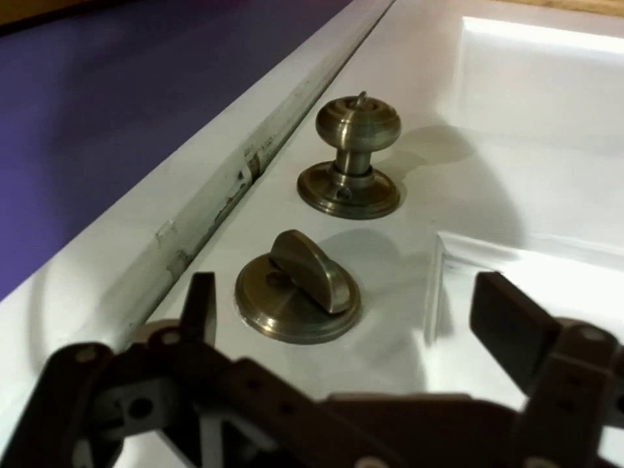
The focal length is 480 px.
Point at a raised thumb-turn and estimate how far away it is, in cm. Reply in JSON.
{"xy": [311, 270], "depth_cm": 22.0}
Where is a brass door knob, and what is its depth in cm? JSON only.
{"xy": [357, 127], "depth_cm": 28.1}
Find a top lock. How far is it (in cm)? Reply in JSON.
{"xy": [277, 309], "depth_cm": 22.0}
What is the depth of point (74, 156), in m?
0.34
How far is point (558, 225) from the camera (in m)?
0.31
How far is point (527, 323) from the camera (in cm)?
12.7
